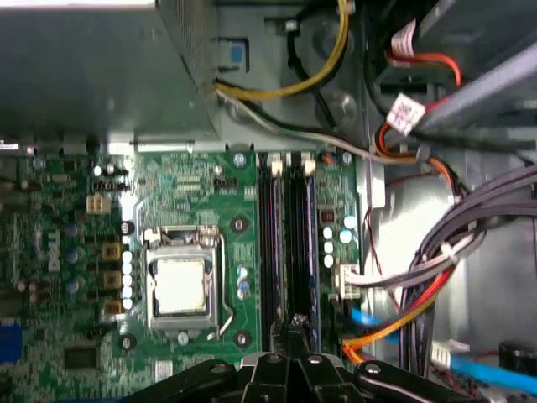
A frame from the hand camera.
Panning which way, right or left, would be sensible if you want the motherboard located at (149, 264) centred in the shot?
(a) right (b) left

(b)

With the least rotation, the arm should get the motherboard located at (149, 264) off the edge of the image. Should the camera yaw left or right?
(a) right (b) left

(a)

